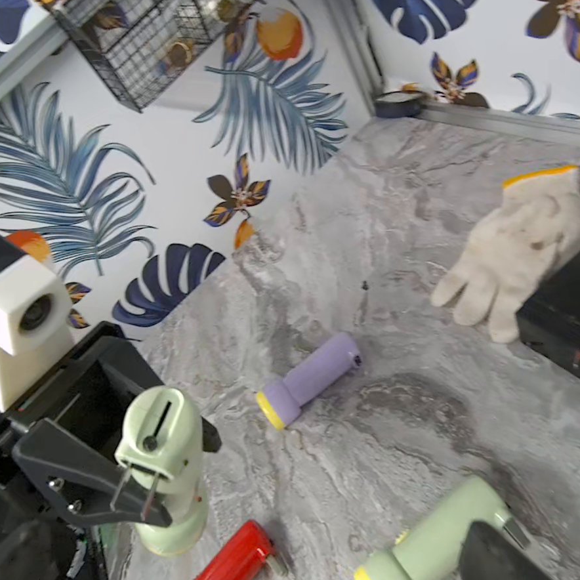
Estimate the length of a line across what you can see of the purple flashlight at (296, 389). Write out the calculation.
Real span ≈ 12.0 cm
Opposite edges: (264, 414), (355, 343)
Span in the image = sqrt((355 - 264)^2 + (414 - 343)^2) = 115 px
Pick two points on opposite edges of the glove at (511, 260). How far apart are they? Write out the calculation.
Real span ≈ 20.3 cm
Opposite edges: (468, 325), (576, 166)
Span in the image = sqrt((576 - 468)^2 + (325 - 166)^2) = 192 px
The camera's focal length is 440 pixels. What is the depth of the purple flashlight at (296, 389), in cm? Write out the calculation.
Distance from the camera = focal length * real span / span in the image = 440 * 12.0 / 115 = 45.9 cm
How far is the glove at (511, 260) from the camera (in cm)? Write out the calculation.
Distance from the camera = focal length * real span / span in the image = 440 * 20.3 / 192 = 46.5 cm
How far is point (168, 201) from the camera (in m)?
0.74
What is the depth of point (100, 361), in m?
0.25
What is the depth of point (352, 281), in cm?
57.5
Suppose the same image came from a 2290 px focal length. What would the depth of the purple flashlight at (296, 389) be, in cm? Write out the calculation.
Distance from the camera = focal length * real span / span in the image = 2290 * 12.0 / 115 = 239.0 cm
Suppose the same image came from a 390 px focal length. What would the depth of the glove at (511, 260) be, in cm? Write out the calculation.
Distance from the camera = focal length * real span / span in the image = 390 * 20.3 / 192 = 41.2 cm
